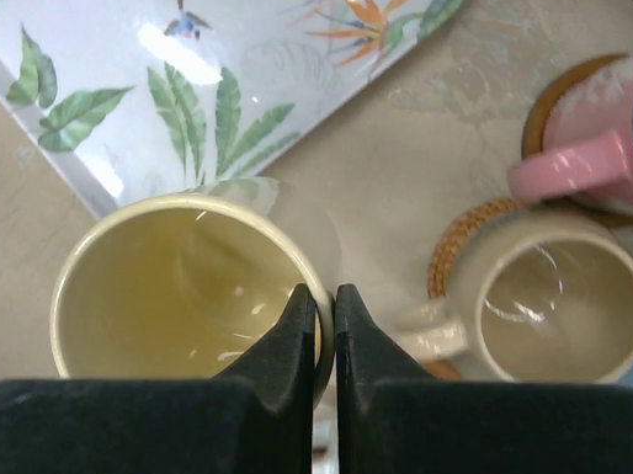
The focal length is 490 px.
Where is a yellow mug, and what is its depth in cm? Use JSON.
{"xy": [174, 298], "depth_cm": 18.4}
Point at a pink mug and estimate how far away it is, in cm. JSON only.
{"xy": [618, 138], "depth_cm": 20.4}
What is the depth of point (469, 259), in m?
0.260
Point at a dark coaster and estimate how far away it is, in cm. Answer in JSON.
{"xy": [557, 83], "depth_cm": 30.2}
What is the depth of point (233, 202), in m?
0.127
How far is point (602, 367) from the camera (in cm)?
24.4
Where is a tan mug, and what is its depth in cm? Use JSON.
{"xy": [564, 310], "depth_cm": 29.9}
